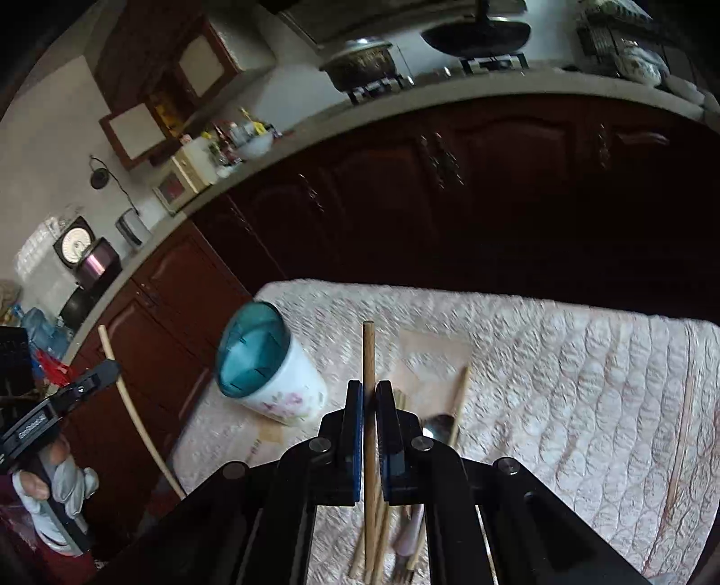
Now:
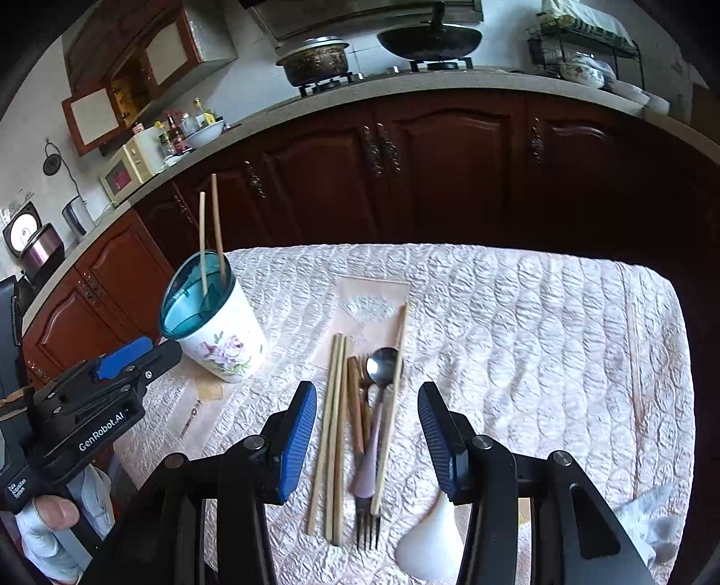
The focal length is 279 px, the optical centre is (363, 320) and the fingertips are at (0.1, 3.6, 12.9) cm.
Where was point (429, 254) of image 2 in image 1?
[495, 311]
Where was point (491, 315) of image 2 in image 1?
[552, 385]
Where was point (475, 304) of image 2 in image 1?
[537, 372]
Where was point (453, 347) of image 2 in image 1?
[510, 416]
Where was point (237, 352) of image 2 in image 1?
[295, 407]
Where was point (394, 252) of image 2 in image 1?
[458, 306]
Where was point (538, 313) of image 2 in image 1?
[599, 386]
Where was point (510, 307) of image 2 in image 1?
[573, 377]
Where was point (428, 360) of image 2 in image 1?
[483, 428]
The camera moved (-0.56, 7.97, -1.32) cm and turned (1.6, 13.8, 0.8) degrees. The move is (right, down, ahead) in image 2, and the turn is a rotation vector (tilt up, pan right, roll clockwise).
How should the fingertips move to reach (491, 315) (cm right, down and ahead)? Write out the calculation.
Same point in image 1: (552, 385)
Lens distortion: too large to triangulate
Estimated depth ≈ 29.3 cm
Right of the camera ≈ 14.6 cm
Down from the camera ≈ -0.5 cm
From the fingertips = (right, down, depth) - fingertips = (14.6, -0.5, 29.3) - (0.1, 3.6, 12.9) = (14.5, -4.1, 16.4) cm
Between the fingers? no
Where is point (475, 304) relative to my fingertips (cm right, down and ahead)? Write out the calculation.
Same point in image 1: (537, 372)
Lens distortion: too large to triangulate
Estimated depth ≈ 30.1 cm
Right of the camera ≈ 12.9 cm
Down from the camera ≈ -1.7 cm
From the fingertips = (right, down, depth) - fingertips = (12.9, -1.7, 30.1) - (0.1, 3.6, 12.9) = (12.8, -5.3, 17.2) cm
Between the fingers? no
